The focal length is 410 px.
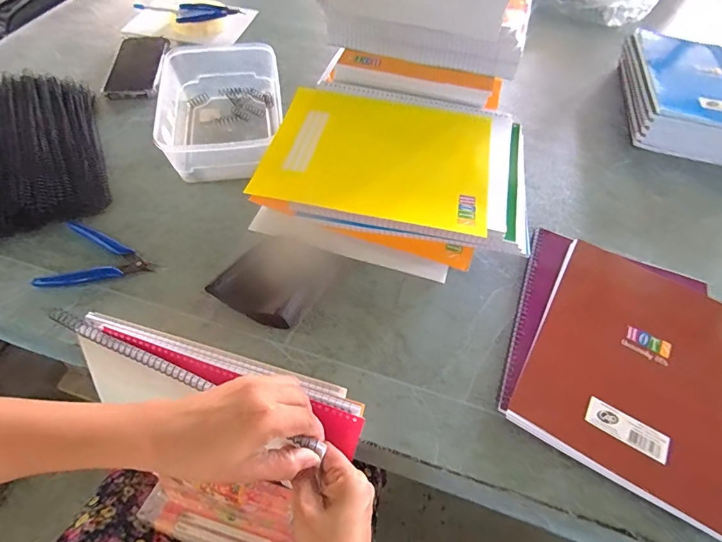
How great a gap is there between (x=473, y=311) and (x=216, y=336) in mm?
280

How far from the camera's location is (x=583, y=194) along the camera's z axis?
562mm

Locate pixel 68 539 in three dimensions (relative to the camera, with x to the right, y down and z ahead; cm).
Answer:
(-31.8, 29.2, 44.3)

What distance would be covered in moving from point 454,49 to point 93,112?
1.763ft

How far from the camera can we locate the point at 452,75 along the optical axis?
0.53 metres

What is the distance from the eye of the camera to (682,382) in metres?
0.40

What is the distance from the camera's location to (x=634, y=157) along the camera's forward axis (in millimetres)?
623

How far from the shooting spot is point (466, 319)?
1.473 ft

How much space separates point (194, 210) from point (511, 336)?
1.361 feet

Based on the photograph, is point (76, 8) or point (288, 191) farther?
point (76, 8)

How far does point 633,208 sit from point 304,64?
0.57m

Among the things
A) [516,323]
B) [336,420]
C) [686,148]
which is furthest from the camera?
[686,148]

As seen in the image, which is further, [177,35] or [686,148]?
[177,35]

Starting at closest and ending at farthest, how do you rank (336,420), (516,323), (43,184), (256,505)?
(336,420), (256,505), (516,323), (43,184)

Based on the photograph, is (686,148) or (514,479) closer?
(514,479)

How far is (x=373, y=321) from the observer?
1.435 ft

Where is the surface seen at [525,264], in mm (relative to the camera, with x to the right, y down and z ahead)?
(197, -8, 489)

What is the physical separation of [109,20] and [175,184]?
1.809 feet

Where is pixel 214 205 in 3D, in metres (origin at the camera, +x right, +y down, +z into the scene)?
(-0.191, -0.085, 0.530)

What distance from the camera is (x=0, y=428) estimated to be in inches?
10.22

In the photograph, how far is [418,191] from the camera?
44.4cm

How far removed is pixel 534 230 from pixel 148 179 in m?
0.51

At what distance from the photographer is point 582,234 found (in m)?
0.52
